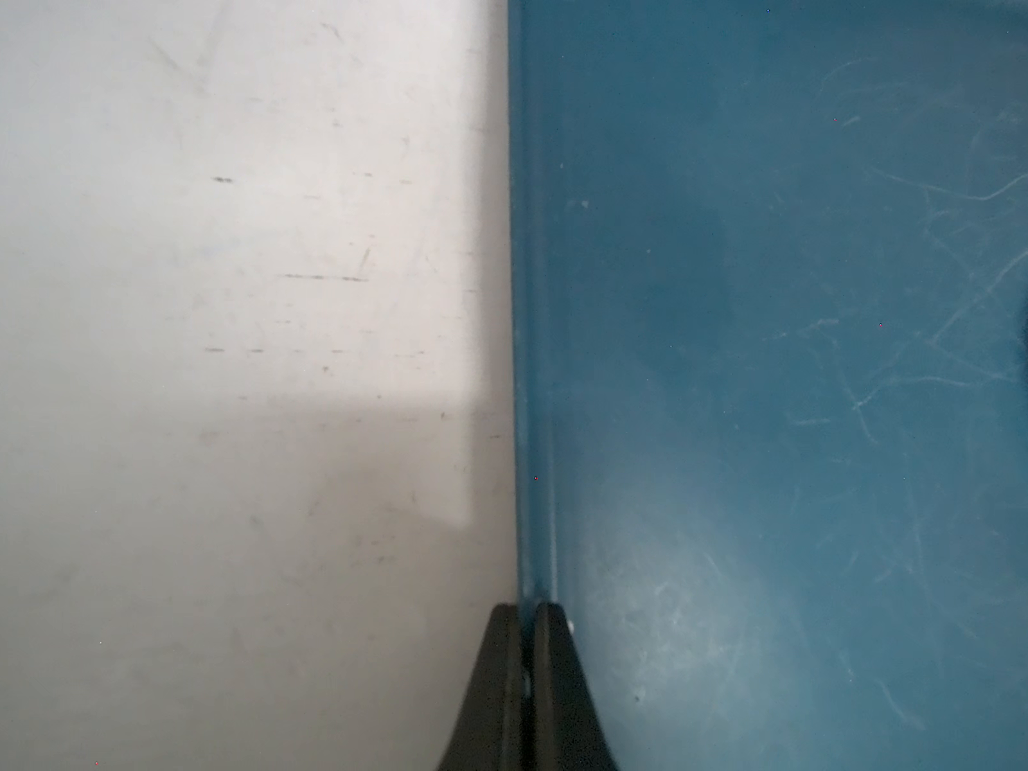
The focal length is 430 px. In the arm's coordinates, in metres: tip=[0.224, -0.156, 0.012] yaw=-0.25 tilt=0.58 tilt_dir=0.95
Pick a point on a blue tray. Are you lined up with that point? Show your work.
Blue tray: pixel (815, 191)
Where the gripper would land: (535, 621)
Error right in the picture ≈ 0.073 m
Error up in the picture ≈ 0.097 m
Picture right, in the arm's axes = (cos(yaw), sin(yaw)) = (cos(-0.25), sin(-0.25)) = (0.969, -0.247)
Picture up, in the arm's axes = (-sin(yaw), cos(yaw)) = (0.247, 0.969)
Move = error right × picture right + error up × picture up = 0.073 × (0.969, -0.247) + 0.097 × (0.247, 0.969) = (0.095, 0.076) m
Goal = tip + move = (0.224, -0.156) + (0.095, 0.076) = (0.319, -0.080) m
Distance to move = √(0.095² + 0.076²) = 0.122 m
Lined up (within 0.02 m)? 0.122 ≥ 0.02, so no
